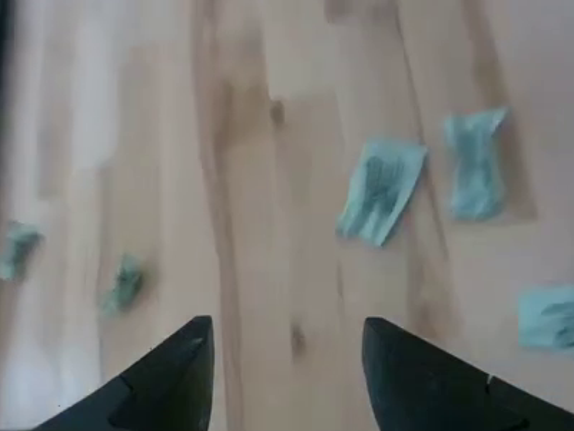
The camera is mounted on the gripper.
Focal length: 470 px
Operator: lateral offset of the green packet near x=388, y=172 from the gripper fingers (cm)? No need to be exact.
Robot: Right: 7 cm
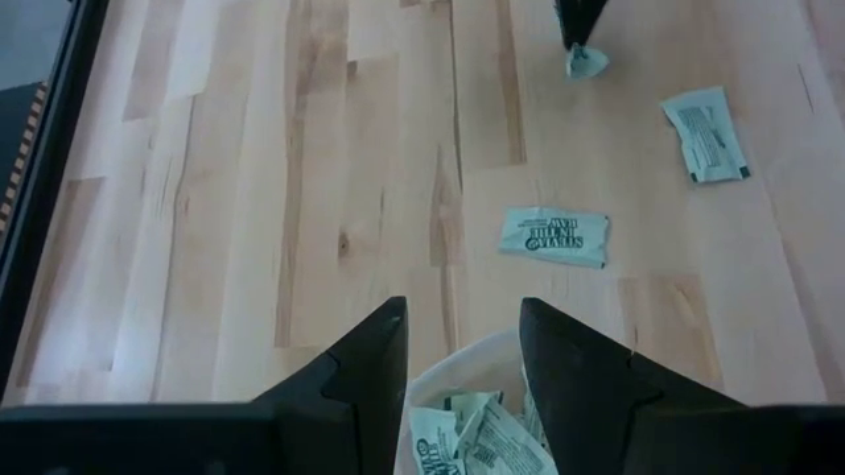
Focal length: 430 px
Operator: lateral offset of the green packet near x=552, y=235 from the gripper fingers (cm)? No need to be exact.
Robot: Right: 6 cm
